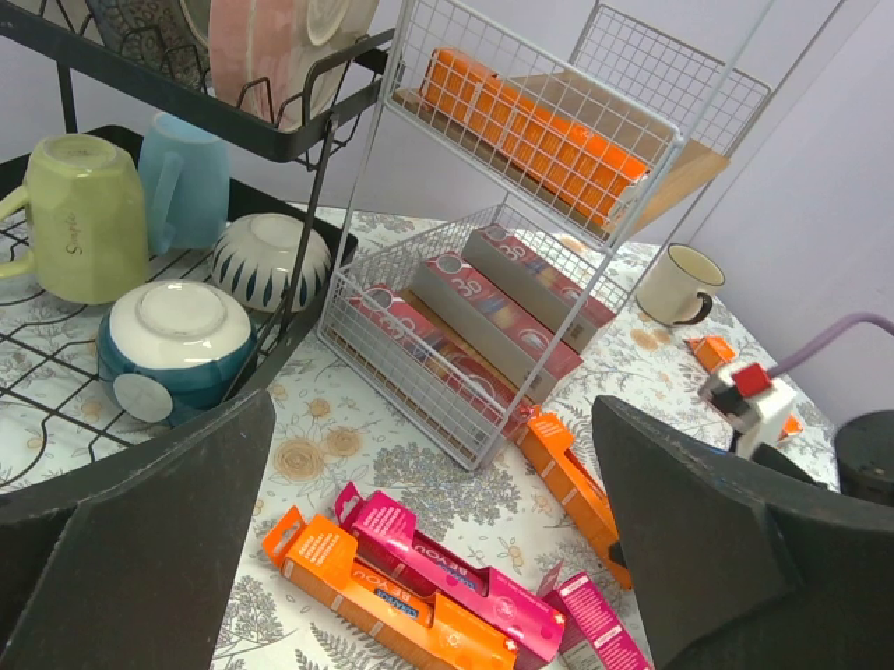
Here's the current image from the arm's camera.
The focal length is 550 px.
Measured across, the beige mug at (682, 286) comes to 9.2 cm.
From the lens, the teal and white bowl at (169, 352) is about 36.2 cm away.
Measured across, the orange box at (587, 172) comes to 3.9 cm.
